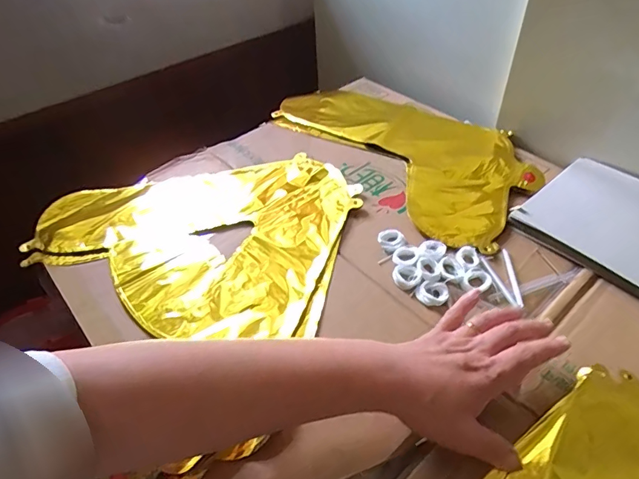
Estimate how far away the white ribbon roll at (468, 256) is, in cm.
47.3
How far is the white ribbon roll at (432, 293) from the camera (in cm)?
44.1
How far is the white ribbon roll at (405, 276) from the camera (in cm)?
46.0
